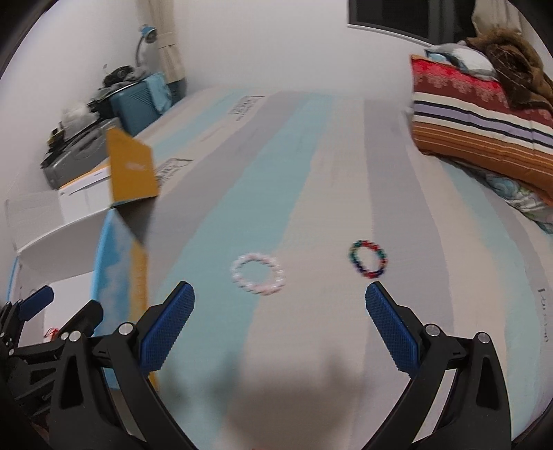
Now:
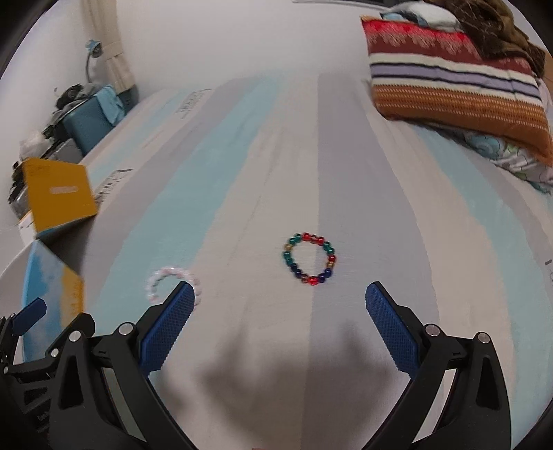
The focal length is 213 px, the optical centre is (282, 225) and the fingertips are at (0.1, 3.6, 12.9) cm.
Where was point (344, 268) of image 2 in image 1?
[394, 269]
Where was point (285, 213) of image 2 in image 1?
[348, 223]
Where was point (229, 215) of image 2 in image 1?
[303, 217]
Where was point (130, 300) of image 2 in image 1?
[213, 279]
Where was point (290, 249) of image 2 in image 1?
[354, 251]
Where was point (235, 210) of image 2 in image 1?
[307, 214]
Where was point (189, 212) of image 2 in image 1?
[265, 209]
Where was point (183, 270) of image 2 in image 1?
[269, 257]
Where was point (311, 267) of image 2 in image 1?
[370, 266]
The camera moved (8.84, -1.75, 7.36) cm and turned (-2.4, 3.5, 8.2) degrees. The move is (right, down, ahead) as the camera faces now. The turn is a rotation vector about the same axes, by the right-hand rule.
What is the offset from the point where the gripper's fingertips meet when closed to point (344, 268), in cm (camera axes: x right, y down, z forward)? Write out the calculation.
Match in image 1: (394, 269)
Lens distortion: too large to triangulate
Depth ≈ 23.2 cm
Right of the camera ≈ 7.1 cm
Down from the camera ≈ 4.9 cm
Offset = (right, down, depth) − fingertips = (7.1, 4.9, 23.2) − (0.1, 3.6, 12.9) = (7.0, 1.3, 10.3) cm
Between the fingers? no
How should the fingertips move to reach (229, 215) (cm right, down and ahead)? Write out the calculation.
Match in image 1: (303, 217)
Lens distortion: small
Without the rotation = (303, 217) rotated by (2.4, -3.5, -8.2) degrees = (288, 206)
Shift in x = 288 − 229 = 59 px
Pixels from centre = 288 − 282 = 6 px
Depth = (focal length × move right − pixels from centre × move ahead) ÷ shift = (213 × 8.84 − 6 × 7.36) ÷ 59 = (1882.92 − 44.16) ÷ 59 = 1838.76 ÷ 59 = 31.2 cm
Right of the camera = (x − centre x) × depth ÷ focal length = (229 − 282) × 31.2 ÷ 213 = -7.8 cm
Down from the camera = (y − centre y) × depth ÷ focal length = (215 − 225) × 31.2 ÷ 213 = -1.5 cm
Offset = (right, down, depth) − fingertips = (-7.8, -1.5, 31.2) − (0.1, 3.6, 12.9) = (-7.9, -5.1, 18.3) cm
Between the fingers? no
